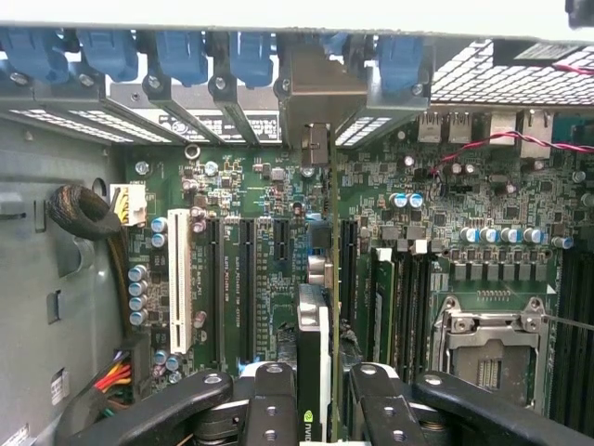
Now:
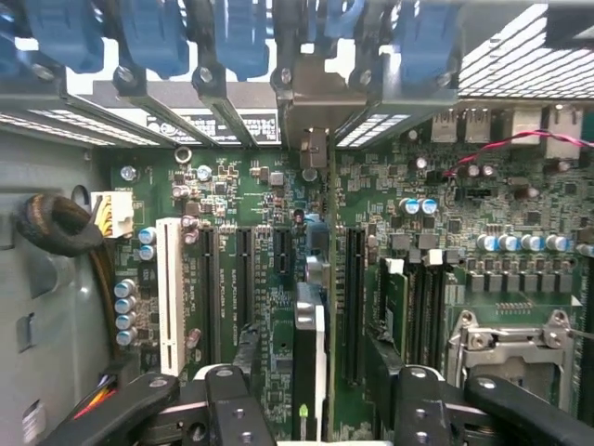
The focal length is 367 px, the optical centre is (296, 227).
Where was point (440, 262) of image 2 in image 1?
[425, 251]
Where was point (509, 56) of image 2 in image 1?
[477, 68]
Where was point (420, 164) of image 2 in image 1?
[408, 162]
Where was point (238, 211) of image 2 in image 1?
[241, 203]
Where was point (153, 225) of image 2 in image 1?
[164, 215]
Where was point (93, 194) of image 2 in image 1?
[111, 186]
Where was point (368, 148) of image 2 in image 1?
[361, 147]
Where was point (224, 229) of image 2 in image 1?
[228, 219]
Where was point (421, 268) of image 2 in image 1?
[408, 256]
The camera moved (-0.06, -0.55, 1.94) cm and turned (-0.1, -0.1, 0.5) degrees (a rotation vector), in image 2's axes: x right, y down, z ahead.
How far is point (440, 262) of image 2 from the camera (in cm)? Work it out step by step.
Match in image 1: (425, 251)
Lens distortion: small
With the camera's turn undone = (425, 251) rotated by (0.1, 0.1, -0.5) degrees = (426, 249)
Disparity in x = 426 - 440 = -14 px
Pixels from centre = 426 - 296 = 130 px
Depth = (focal length * move right - pixels from centre * move ahead) / disparity = (367 * (-0.06) - 130 * 1.94) / (-14) = (-22.02 - 252.2) / (-14) = -274.22 / (-14) = 19.6 cm
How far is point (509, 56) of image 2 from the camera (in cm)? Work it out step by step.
Match in image 1: (477, 68)
Lens distortion: small
With the camera's turn undone = (477, 68) rotated by (0.1, 0.1, -0.5) degrees = (477, 66)
Disparity in x = 477 - 509 = -32 px
Pixels from centre = 477 - 296 = 181 px
Depth = (focal length * move right - pixels from centre * move ahead) / disparity = (367 * (-0.06) - 181 * 1.94) / (-32) = (-22.02 - 351.14) / (-32) = -373.16 / (-32) = 11.7 cm
